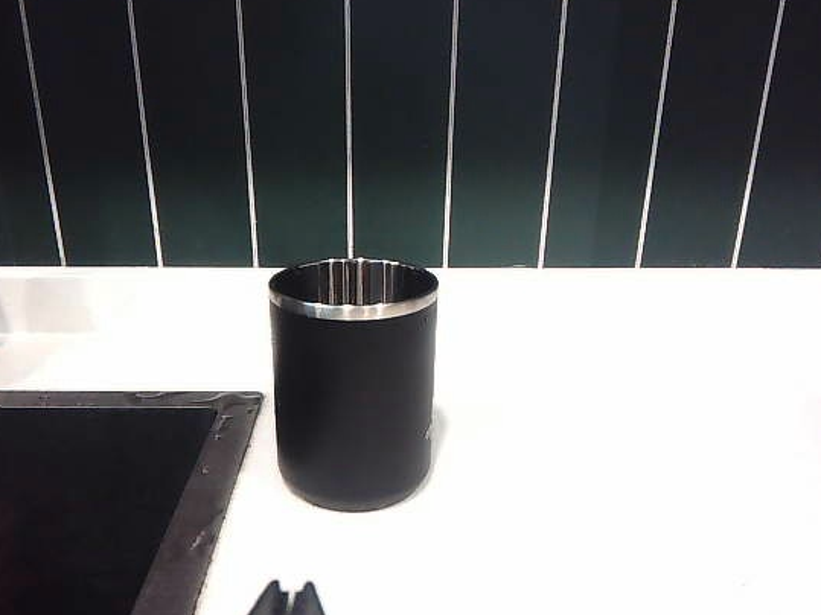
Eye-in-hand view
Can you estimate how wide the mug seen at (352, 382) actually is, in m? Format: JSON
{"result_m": 0.080}
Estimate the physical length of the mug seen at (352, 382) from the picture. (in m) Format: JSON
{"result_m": 0.134}
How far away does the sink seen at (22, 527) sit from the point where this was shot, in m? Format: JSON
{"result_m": 0.470}
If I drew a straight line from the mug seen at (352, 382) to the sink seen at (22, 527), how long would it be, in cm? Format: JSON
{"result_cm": 29.0}
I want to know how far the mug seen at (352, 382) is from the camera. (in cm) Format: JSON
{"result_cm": 32.1}
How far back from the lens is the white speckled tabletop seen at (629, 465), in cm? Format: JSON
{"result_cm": 39.0}
